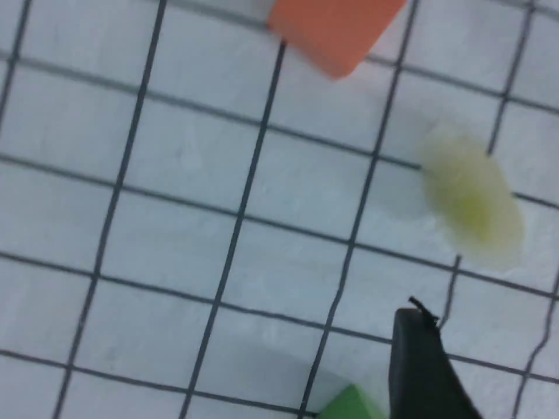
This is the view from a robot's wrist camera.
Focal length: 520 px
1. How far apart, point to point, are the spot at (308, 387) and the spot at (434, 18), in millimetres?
around 166 mm
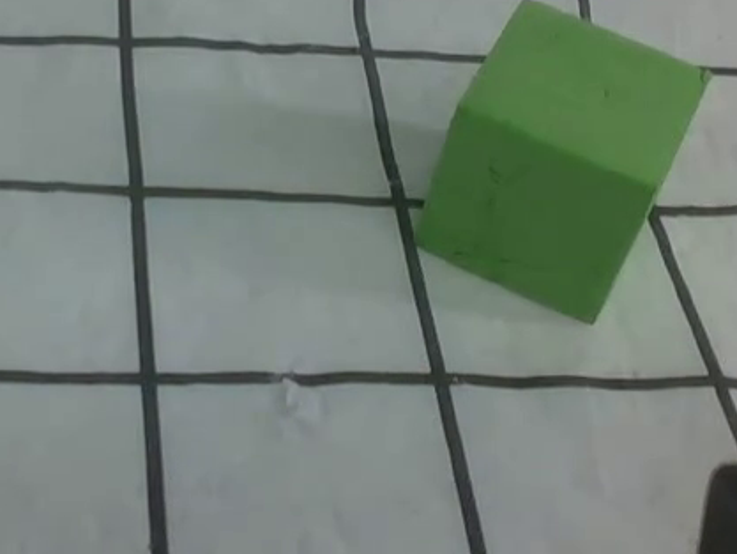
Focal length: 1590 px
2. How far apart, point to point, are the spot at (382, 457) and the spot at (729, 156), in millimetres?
around 106 mm
